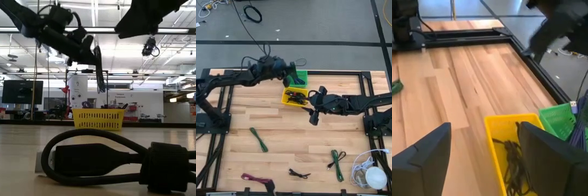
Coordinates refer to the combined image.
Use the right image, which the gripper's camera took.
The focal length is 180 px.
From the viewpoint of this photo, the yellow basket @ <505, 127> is 36.4 cm away.
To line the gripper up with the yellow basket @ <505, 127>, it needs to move 6.2 cm right.
